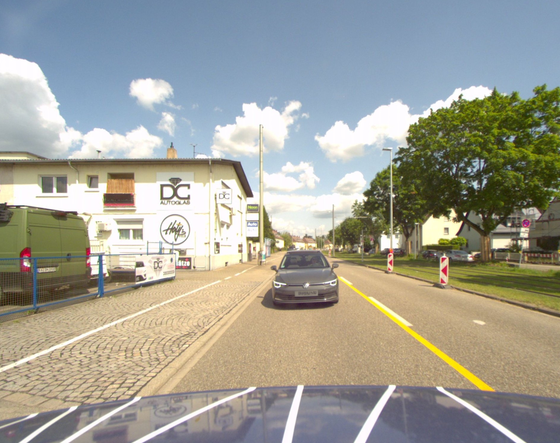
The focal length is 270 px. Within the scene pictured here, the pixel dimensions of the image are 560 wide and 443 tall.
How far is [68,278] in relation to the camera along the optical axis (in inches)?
287

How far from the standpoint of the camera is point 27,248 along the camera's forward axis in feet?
23.9

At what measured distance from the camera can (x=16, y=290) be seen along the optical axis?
238 inches

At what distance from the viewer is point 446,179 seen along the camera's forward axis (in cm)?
2143

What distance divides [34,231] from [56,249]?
2.30ft

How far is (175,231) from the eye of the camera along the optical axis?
1849 centimetres

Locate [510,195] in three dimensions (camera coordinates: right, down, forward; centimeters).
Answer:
(1994, -219, 2213)

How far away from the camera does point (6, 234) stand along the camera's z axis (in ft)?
23.6

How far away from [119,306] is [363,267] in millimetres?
19248

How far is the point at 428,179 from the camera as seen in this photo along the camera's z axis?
2236 centimetres

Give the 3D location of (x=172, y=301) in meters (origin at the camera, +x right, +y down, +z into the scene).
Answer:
(-3.23, 2.48, 8.38)

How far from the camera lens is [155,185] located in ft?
62.3

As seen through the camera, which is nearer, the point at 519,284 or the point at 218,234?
the point at 519,284

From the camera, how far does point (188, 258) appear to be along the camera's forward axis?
18246mm

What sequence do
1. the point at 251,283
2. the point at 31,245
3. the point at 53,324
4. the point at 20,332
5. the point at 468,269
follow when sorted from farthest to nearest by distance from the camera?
the point at 468,269, the point at 251,283, the point at 31,245, the point at 53,324, the point at 20,332

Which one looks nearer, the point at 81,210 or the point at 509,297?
the point at 509,297

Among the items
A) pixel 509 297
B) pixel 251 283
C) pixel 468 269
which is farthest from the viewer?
pixel 468 269

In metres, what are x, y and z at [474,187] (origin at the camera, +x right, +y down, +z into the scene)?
(18.02, -3.12, 24.02)

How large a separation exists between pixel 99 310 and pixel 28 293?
4.85 feet

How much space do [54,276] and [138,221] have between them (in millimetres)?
11538

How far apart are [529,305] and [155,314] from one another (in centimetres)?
980

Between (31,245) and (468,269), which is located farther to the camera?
(468,269)

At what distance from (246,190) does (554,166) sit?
962 inches
